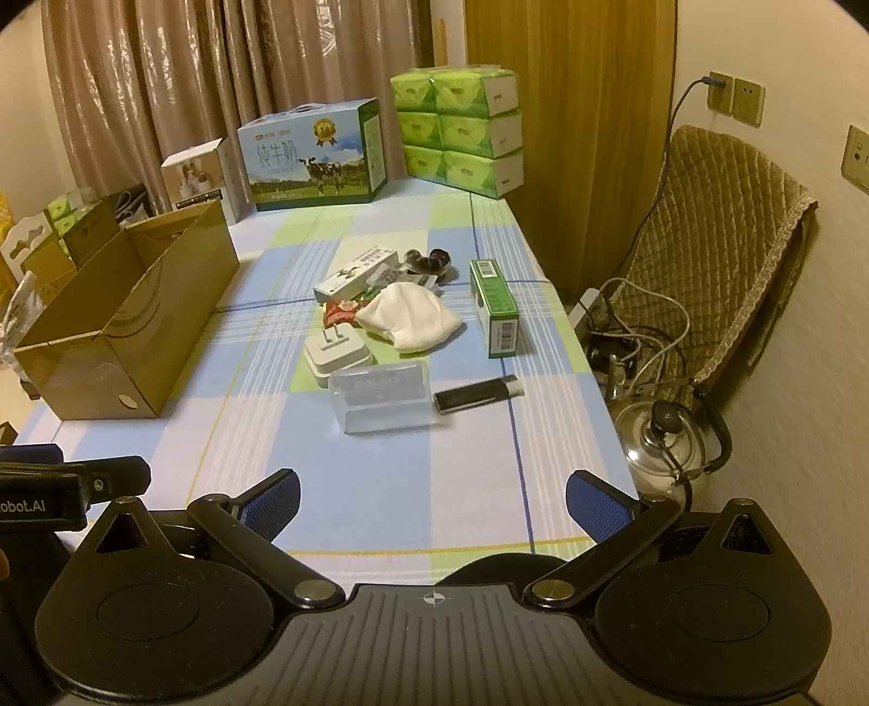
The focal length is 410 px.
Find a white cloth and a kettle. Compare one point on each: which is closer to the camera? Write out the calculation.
White cloth: pixel (405, 312), depth ≈ 43.2 cm
Kettle: pixel (662, 440), depth ≈ 48.8 cm
Comparison: 43.2 < 48.8
Closer to the camera: white cloth
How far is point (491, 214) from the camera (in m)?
0.685
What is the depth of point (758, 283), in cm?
51.2
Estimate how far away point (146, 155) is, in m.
1.279
